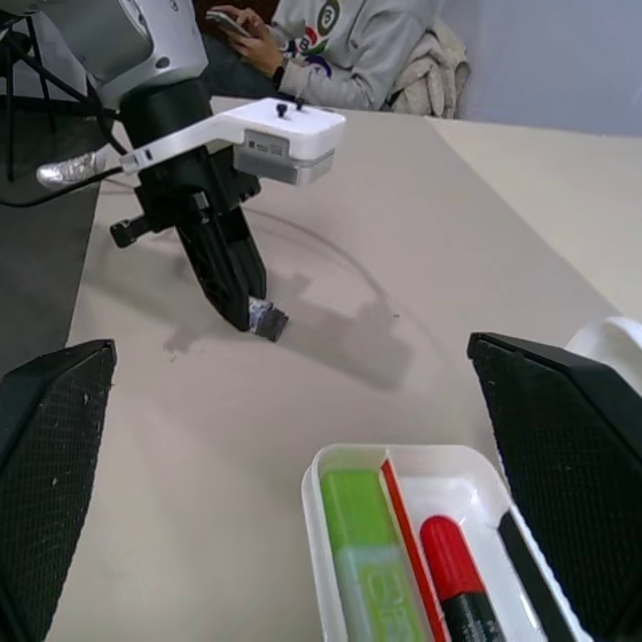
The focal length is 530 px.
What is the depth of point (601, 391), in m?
0.071
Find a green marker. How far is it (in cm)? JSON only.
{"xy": [383, 607], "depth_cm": 18.7}
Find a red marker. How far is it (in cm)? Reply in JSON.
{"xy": [468, 614], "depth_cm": 18.9}
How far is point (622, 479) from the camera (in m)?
0.062
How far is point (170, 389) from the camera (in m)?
0.270
